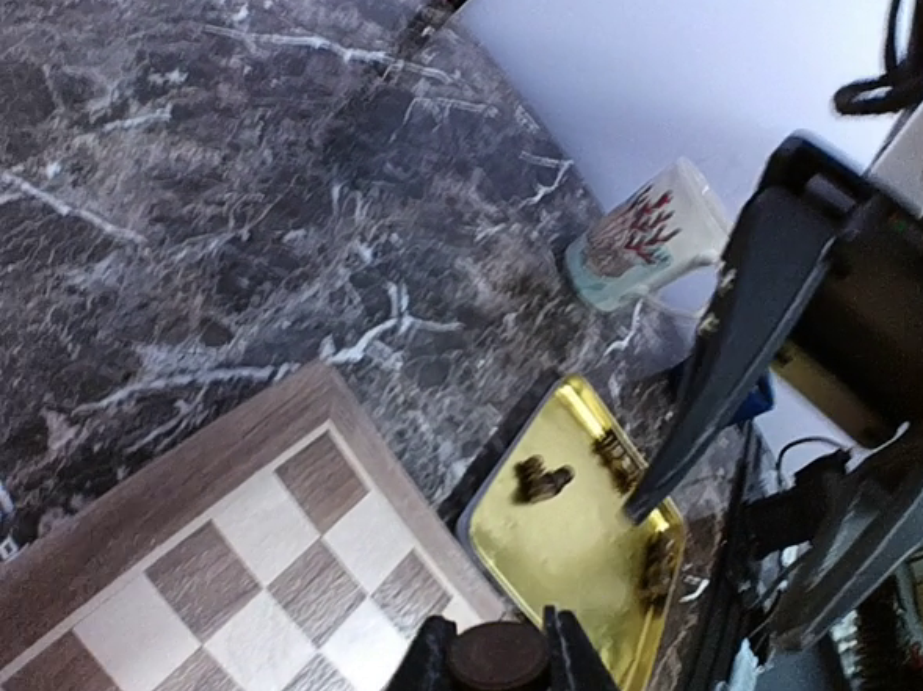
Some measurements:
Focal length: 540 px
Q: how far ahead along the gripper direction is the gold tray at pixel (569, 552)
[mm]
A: approximately 177 mm
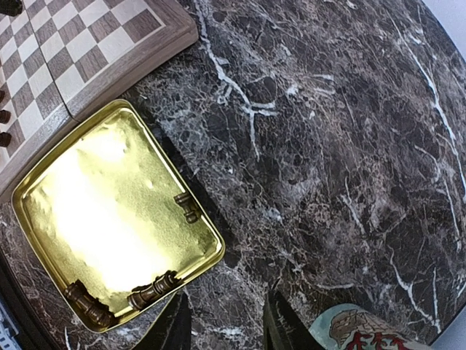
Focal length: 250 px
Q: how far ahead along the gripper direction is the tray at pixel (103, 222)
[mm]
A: approximately 111 mm
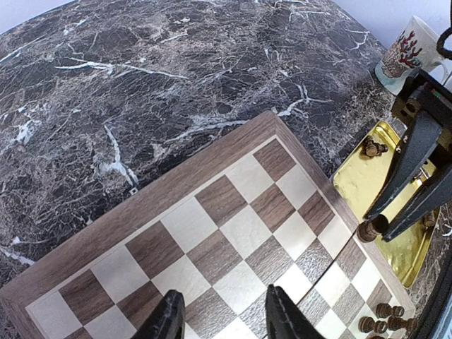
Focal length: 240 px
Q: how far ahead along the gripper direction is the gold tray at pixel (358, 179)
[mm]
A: approximately 167 mm
